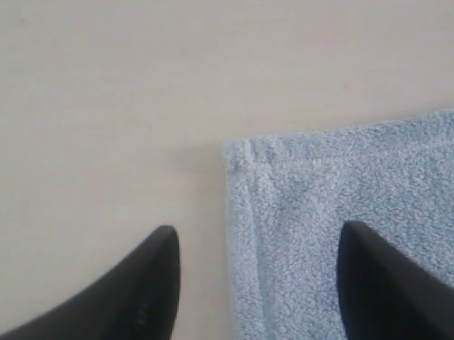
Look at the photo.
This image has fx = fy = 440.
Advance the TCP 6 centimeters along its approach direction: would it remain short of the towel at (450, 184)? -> Yes.
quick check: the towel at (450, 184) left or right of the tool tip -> Hmm, right.
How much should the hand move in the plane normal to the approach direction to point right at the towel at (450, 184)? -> Move 11.4 centimeters right and 3.8 centimeters down.
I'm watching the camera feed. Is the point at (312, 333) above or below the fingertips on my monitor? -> The point at (312, 333) appears below the fingertips in the photo.
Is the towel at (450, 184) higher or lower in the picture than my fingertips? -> In the picture, the towel at (450, 184) appears higher than the fingertips.
